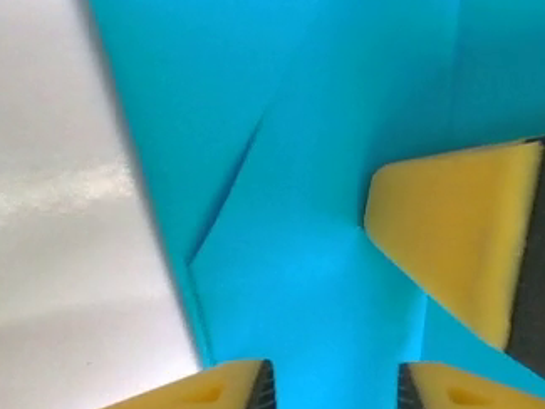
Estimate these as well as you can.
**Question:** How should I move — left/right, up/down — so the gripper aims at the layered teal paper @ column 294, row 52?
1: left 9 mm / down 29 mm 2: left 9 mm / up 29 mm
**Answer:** 2

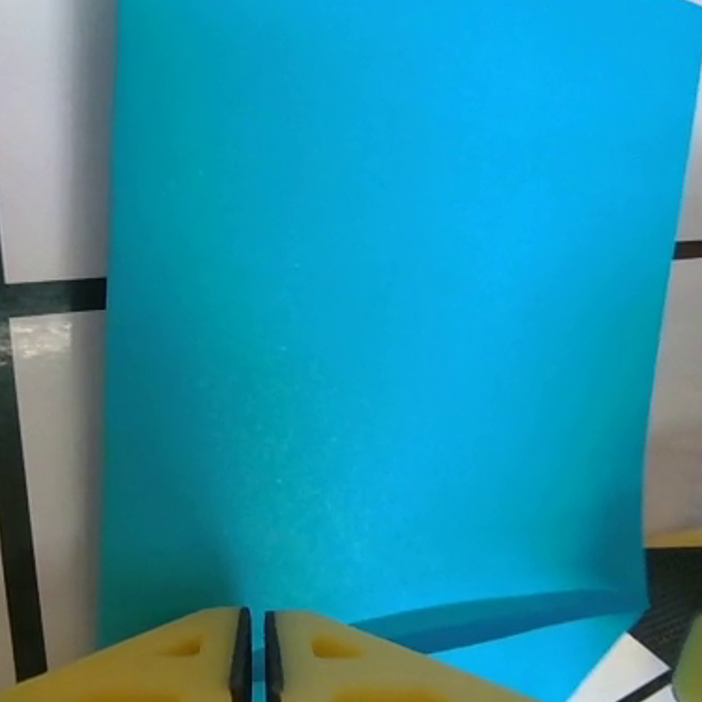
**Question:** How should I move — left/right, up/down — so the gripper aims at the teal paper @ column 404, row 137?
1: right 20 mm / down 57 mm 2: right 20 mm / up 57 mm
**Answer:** 2

